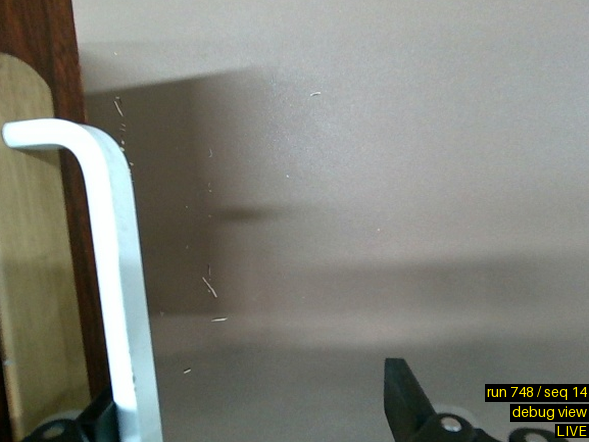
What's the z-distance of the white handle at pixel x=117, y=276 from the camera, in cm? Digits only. 11.0
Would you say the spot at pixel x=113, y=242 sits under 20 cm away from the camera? yes
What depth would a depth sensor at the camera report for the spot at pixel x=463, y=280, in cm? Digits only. 25.1
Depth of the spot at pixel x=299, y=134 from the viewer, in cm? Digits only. 26.0
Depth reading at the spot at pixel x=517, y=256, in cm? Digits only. 24.4
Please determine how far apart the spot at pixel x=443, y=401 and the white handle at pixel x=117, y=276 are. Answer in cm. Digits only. 23.5
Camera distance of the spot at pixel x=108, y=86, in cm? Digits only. 27.9
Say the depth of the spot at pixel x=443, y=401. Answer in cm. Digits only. 26.0
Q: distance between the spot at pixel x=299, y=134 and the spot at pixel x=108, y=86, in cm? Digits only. 14.3
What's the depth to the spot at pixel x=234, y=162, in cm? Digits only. 26.9
